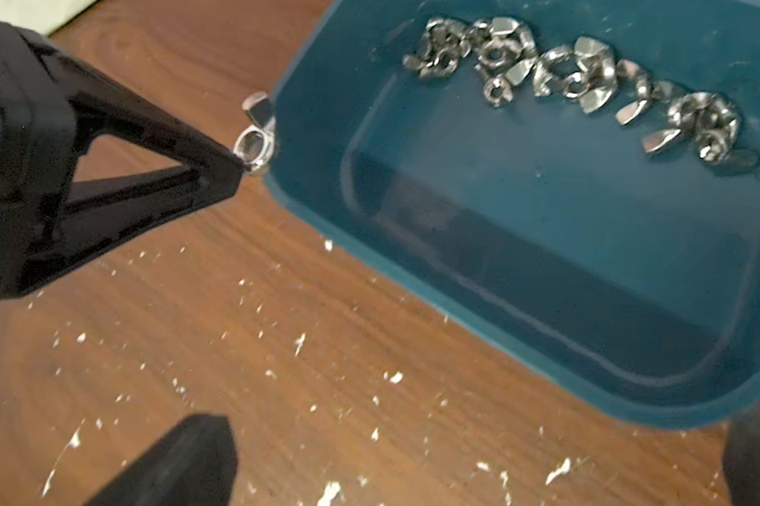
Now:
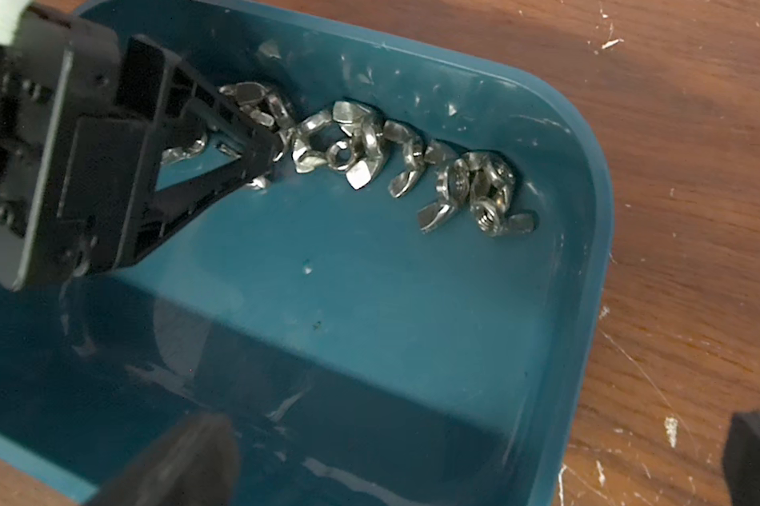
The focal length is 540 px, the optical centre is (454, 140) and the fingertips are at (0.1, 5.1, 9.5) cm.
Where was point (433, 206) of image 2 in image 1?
[660, 132]
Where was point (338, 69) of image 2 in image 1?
[584, 11]
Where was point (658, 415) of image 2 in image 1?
out of view
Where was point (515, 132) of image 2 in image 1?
[744, 76]
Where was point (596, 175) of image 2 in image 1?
out of view
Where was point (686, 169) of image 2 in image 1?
out of view
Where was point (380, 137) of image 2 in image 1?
[615, 71]
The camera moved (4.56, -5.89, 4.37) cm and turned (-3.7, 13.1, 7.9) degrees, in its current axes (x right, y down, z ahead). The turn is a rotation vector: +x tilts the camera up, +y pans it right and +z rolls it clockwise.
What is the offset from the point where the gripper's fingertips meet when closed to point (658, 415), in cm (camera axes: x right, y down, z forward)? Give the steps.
Same point in image 1: out of view, so can't triangulate
Depth by eye ≈ 20.9 cm
Right of the camera ≈ 7.8 cm
Down from the camera ≈ 9.9 cm
From the fingertips = (right, down, depth) - fingertips = (7.8, 9.9, 20.9) - (0.1, 5.1, 9.5) = (7.7, 4.8, 11.4) cm
Is that point where the fingertips would close? no
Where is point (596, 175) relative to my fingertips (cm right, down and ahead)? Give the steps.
Same point in image 1: out of view, so can't triangulate
Depth by eye ≈ 17.6 cm
Right of the camera = (x - centre x) * depth / focal length = (596 - 454) * 17.6 / 540 = 4.6 cm
Down from the camera = (y - centre y) * depth / focal length = (175 - 140) * 17.6 / 540 = 1.1 cm
From the fingertips = (right, down, depth) - fingertips = (4.6, 1.1, 17.6) - (0.1, 5.1, 9.5) = (4.5, -4.0, 8.1) cm
Is that point where the fingertips would close? no
